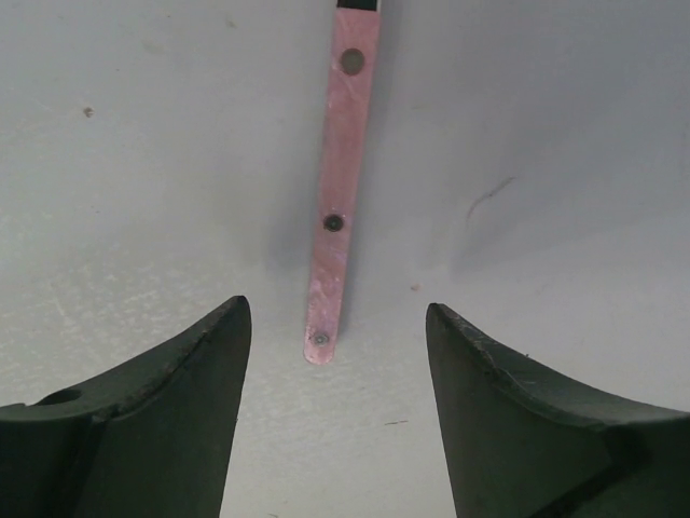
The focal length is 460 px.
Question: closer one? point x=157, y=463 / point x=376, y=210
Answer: Point x=157, y=463.

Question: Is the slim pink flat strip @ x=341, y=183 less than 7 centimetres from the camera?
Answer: No.

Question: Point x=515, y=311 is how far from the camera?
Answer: 16.9 centimetres.

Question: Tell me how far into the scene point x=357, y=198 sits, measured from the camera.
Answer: 14.6 centimetres.

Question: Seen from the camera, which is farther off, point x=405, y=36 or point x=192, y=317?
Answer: Point x=192, y=317.

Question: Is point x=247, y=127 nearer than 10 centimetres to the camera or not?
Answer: No.

